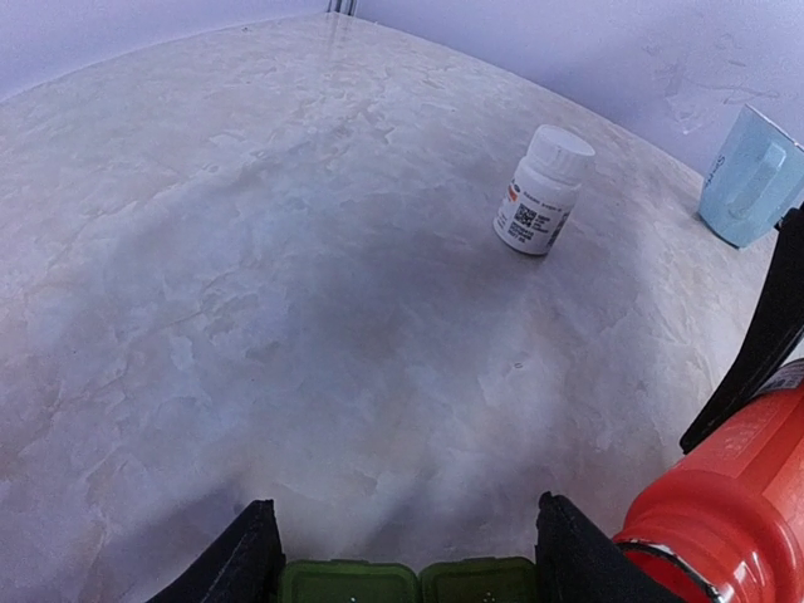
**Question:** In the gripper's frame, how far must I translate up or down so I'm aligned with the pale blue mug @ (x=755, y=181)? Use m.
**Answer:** For the arm to point straight at the pale blue mug @ (x=755, y=181), its up/down shift in the gripper's frame is 0.056 meters up.

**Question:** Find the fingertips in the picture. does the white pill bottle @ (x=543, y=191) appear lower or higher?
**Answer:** In the picture, the white pill bottle @ (x=543, y=191) appears higher than the fingertips.

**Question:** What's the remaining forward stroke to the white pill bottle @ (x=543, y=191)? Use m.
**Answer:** Still 0.130 meters.

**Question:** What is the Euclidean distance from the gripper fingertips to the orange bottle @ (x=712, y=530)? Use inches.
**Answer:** I estimate 2.6 inches.

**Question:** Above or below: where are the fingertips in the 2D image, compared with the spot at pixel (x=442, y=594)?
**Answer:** The fingertips appear above the spot at pixel (x=442, y=594) in the 2D image.

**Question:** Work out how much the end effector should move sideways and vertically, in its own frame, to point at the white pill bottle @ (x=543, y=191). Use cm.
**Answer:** The gripper should go 6.3 centimeters to the right and 4.8 centimeters up.

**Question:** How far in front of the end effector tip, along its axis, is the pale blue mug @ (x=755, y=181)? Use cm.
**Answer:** Still 21.3 centimeters.

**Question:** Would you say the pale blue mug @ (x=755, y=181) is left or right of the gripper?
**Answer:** Confirmed: right.

